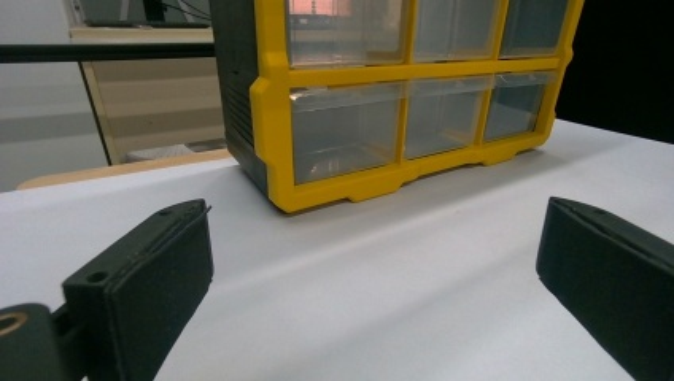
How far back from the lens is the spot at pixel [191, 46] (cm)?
95.0 cm from the camera.
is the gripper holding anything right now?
no, it's empty
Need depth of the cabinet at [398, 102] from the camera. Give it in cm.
I'd say 31.8 cm.
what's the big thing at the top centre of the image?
It's a small-parts organizer with clear drawers and a yellow front frame.
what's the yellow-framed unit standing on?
a white tabletop
